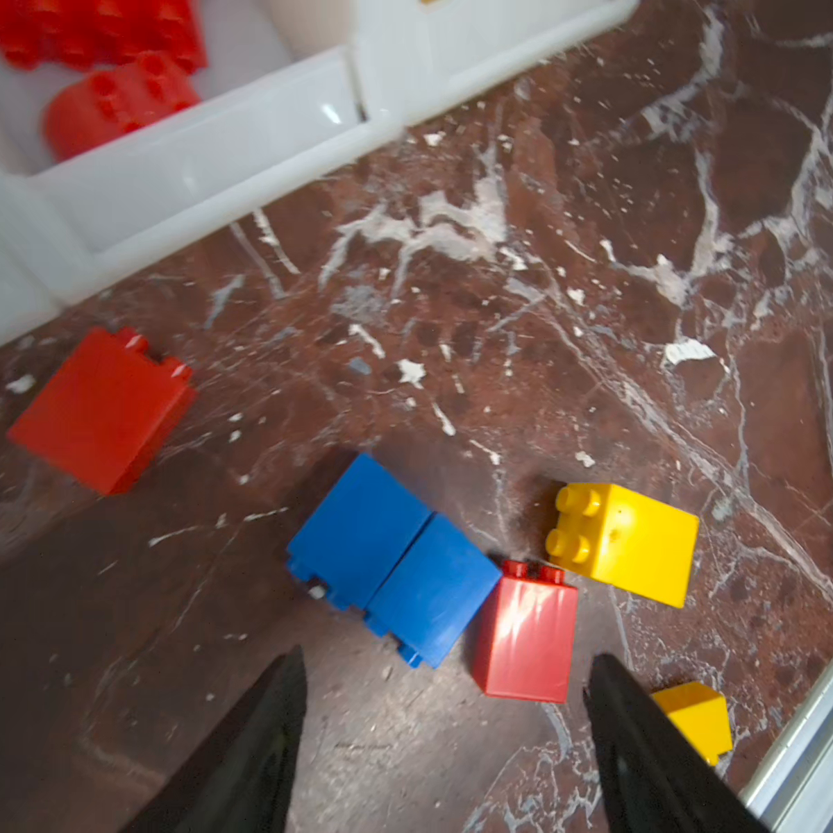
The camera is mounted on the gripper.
Input: An arrow in the image starts at the blue lego near (x=437, y=588) and ends at the yellow square plastic brick near (x=623, y=539). Ignoring vertical movement, which way does it point, left or right?
Output: right
Input: Facing the camera, which way do I nudge the yellow square plastic brick near (x=623, y=539) so it gets nearer the blue lego near (x=437, y=588), my left or right?
Output: right
